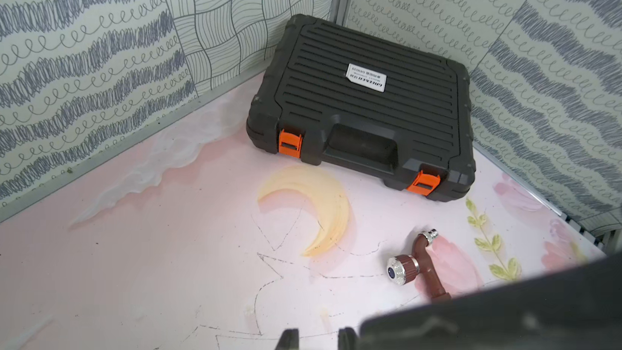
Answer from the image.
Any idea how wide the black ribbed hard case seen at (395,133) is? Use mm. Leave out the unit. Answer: 359
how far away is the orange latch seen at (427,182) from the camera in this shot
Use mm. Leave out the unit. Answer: 403
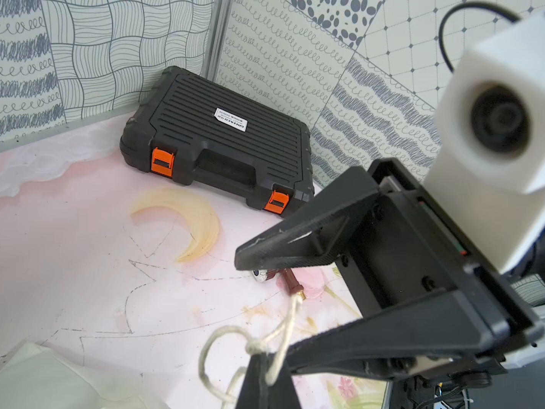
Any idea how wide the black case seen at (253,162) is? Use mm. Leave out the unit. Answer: 354
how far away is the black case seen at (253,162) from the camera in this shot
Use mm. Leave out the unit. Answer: 510
